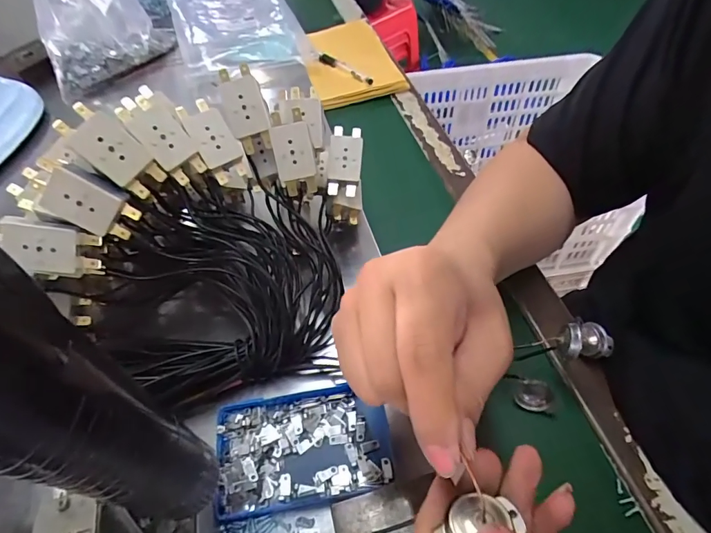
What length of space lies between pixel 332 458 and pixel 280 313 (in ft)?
0.341

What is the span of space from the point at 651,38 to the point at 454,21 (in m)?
2.479

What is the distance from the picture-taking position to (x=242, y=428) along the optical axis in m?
0.284

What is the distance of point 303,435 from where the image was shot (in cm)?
28.5

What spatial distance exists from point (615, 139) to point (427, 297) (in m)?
0.232

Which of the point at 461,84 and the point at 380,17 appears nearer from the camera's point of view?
the point at 461,84

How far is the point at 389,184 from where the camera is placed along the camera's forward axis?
0.739m

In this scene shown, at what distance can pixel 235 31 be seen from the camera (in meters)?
0.641

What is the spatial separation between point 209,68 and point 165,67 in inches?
3.97

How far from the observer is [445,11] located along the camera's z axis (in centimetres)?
234.2

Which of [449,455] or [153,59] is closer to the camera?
[449,455]

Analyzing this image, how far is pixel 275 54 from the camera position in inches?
23.83

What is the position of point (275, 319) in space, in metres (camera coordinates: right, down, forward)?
(-0.058, 0.039, 0.306)

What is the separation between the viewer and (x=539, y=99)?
3.310 feet

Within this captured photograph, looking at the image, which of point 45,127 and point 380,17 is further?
point 380,17

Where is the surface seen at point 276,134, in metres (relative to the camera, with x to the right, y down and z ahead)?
(-0.054, -0.091, 0.292)

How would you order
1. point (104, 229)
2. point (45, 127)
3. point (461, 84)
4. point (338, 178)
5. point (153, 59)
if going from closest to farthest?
point (104, 229) < point (338, 178) < point (45, 127) < point (153, 59) < point (461, 84)

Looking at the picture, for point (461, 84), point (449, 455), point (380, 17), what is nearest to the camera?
point (449, 455)

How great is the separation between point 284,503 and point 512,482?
0.152m

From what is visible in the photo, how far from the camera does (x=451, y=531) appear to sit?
157 mm

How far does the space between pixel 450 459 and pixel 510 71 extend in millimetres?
987

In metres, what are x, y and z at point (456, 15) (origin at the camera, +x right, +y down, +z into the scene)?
(0.571, -1.417, 2.392)

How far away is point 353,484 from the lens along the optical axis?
262 millimetres
